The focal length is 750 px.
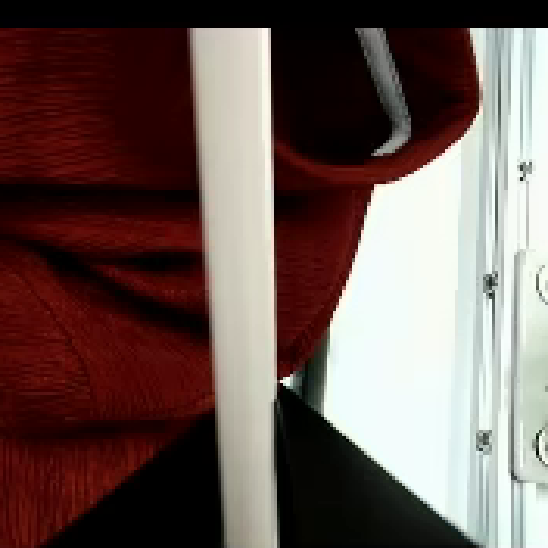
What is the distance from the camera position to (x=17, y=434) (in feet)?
0.70

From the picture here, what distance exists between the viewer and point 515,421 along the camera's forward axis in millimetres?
313

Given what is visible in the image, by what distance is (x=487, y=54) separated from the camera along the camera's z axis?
375mm

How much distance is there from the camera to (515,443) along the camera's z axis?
31.0cm

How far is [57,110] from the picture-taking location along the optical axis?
0.563 ft

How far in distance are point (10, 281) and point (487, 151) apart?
24.2cm

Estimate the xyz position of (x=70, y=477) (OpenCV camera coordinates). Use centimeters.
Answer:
(-6.1, 6.1, 21.8)

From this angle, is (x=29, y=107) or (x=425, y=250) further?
(x=425, y=250)

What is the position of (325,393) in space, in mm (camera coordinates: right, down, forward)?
(21, 48, 299)

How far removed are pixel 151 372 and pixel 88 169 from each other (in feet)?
0.21

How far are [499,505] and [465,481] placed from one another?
0.053ft

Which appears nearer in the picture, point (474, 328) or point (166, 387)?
point (166, 387)

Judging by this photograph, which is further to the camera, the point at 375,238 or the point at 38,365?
the point at 375,238

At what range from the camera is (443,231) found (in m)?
0.34

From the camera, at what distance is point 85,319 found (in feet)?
0.68

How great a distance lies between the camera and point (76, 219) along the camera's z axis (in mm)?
192

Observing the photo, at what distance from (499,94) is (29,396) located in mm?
275

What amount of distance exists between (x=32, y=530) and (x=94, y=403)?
47mm

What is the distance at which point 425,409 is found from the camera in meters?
0.31

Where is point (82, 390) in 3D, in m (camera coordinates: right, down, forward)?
(-0.052, 0.032, 0.200)

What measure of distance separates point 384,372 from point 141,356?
0.13 m
